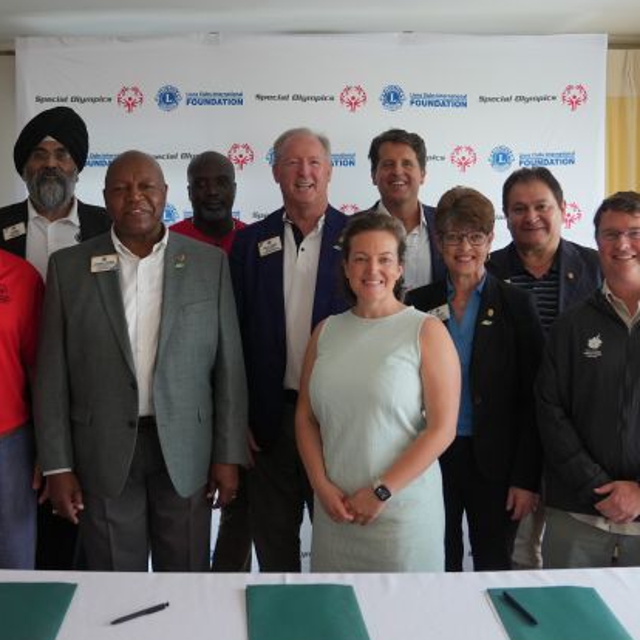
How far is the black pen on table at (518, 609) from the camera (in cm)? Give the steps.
Edge pixels: (502, 591), (537, 625)
True size ≈ 9.6 cm
Size in pixels = √((537 - 502)² + (625 - 591)²) = 49 px
Focal length ≈ 700 px
Depth = focal length · true size / size in pixels = 700 · 9.6 / 49 = 137.1 cm
